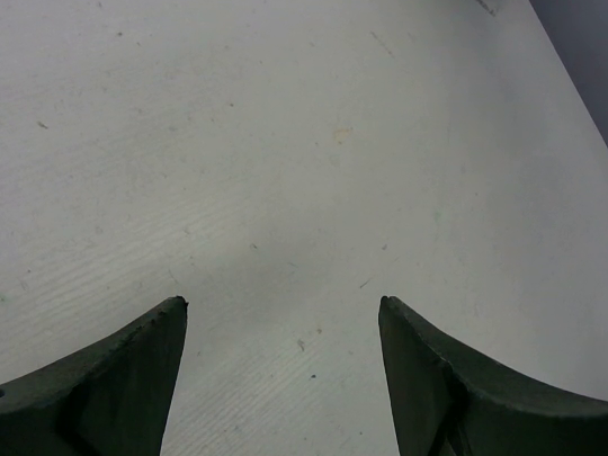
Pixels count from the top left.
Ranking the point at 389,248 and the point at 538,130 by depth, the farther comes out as the point at 538,130.
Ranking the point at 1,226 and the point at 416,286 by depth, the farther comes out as the point at 416,286.
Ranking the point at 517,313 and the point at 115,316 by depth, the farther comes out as the point at 517,313.
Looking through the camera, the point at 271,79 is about 302 mm away.
